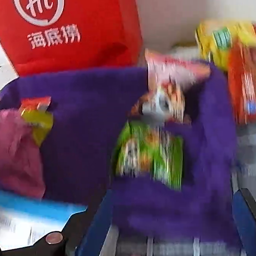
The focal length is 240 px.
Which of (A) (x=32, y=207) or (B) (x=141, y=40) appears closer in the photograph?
(A) (x=32, y=207)

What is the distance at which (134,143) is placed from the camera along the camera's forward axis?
0.216 metres

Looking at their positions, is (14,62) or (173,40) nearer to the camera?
(14,62)

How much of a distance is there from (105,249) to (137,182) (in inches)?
3.34

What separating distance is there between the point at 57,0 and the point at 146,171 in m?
0.252

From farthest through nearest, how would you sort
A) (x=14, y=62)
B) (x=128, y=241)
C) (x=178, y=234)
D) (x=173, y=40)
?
(x=173, y=40) > (x=14, y=62) > (x=128, y=241) > (x=178, y=234)

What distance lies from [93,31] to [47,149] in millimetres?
171

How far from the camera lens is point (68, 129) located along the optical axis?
31.3cm

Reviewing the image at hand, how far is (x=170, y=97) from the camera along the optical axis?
0.862ft

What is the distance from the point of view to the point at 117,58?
0.349 meters

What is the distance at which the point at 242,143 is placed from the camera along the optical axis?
24.2 cm

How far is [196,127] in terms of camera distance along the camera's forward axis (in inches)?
10.57

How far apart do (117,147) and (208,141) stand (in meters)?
0.089

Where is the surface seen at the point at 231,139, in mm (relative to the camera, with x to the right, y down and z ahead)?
(96, 11, 206)

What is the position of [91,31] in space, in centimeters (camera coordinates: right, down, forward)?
(-5.6, -13.5, 31.5)

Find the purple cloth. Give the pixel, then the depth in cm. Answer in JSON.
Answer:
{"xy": [90, 108], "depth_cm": 32.8}

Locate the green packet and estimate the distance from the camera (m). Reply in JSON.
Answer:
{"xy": [149, 154], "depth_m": 0.215}

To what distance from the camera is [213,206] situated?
6.87 inches

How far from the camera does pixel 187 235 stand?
17.7 cm
